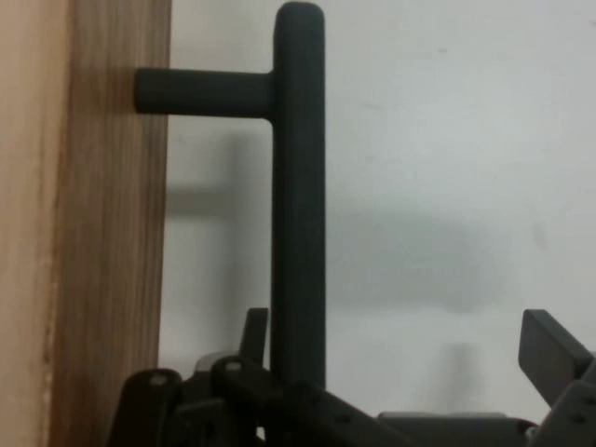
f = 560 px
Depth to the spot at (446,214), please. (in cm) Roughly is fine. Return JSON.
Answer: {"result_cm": 24}
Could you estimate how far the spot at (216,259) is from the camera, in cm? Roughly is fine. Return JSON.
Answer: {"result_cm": 24}
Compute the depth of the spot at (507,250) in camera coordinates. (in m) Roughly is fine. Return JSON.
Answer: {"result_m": 0.24}
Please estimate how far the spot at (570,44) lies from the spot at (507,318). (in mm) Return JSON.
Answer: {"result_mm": 125}
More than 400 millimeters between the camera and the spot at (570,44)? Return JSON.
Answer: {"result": false}
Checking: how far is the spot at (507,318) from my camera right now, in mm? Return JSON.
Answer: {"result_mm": 239}
